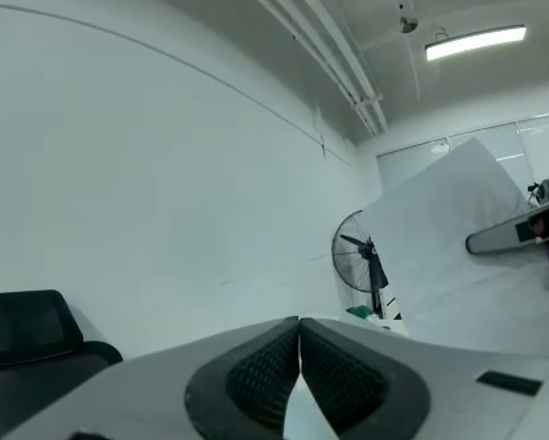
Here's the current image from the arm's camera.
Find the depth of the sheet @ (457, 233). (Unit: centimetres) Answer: That's 18.7 centimetres.
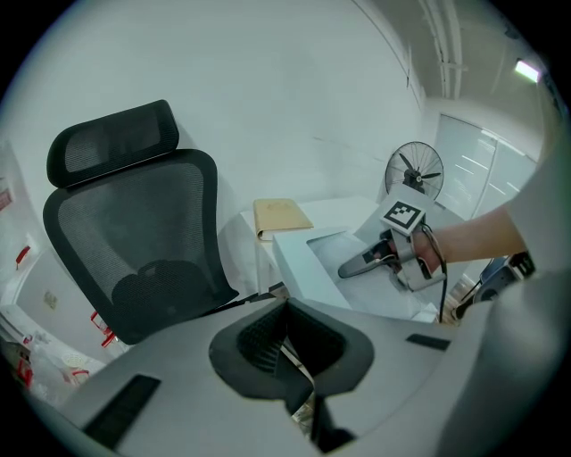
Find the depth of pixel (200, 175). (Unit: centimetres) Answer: That's 32.3 centimetres.
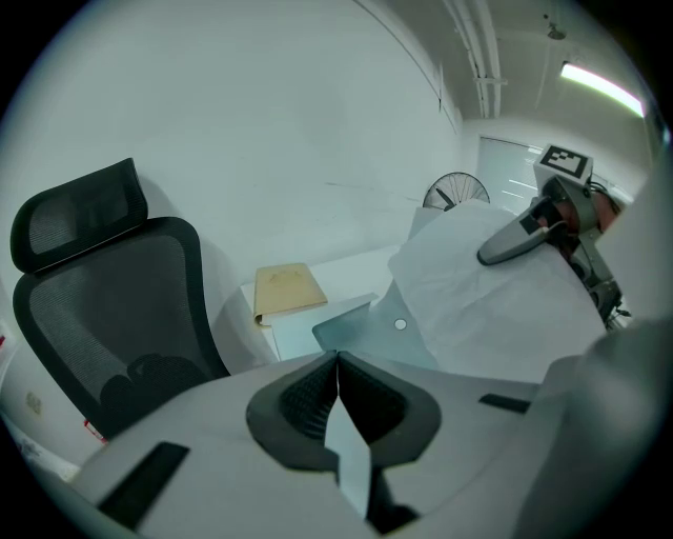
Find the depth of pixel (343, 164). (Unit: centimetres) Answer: That's 58.5 centimetres.
